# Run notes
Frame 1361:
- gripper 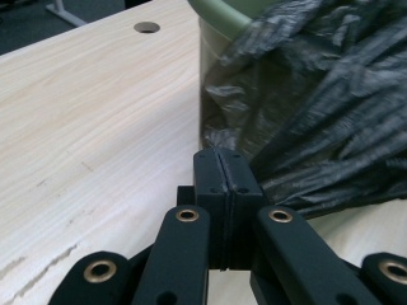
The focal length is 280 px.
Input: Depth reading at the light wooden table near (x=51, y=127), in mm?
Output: Roughly 329 millimeters
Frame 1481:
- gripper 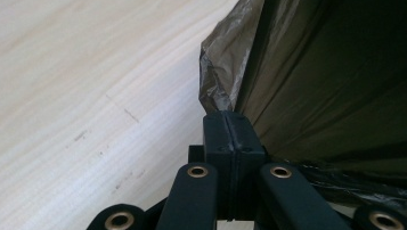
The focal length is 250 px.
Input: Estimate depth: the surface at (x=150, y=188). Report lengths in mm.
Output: Roughly 196 millimeters
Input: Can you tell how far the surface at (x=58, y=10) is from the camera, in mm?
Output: Roughly 294 millimeters
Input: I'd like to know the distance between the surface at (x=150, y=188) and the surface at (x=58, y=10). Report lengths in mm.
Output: Roughly 247 millimeters
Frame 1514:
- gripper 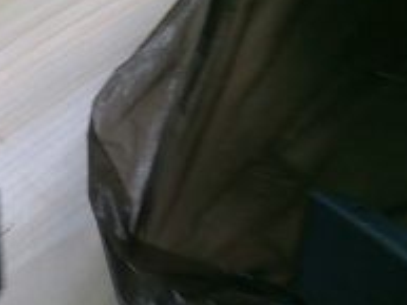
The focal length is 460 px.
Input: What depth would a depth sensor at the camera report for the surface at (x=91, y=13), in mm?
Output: Roughly 286 millimeters
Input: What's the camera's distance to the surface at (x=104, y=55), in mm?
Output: Roughly 267 millimeters
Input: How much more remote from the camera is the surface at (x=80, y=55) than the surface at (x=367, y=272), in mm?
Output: Roughly 179 millimeters
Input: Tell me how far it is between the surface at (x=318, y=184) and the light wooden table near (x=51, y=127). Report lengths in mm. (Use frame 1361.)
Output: Roughly 317 millimeters
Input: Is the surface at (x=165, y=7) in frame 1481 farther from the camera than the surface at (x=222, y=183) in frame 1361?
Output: Yes
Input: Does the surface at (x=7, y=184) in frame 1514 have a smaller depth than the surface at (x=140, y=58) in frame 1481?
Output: Yes
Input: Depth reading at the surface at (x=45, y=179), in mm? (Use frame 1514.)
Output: Roughly 210 millimeters
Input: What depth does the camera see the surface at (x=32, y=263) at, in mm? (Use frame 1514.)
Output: Roughly 184 millimeters
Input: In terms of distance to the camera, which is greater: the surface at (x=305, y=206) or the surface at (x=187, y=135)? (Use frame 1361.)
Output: The surface at (x=187, y=135)
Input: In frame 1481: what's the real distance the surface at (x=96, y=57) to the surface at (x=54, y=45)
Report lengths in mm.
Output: Roughly 51 millimeters
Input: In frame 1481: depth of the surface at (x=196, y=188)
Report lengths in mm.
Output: Roughly 66 millimeters
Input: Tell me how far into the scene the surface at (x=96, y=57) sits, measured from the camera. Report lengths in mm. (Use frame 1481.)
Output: Roughly 261 millimeters
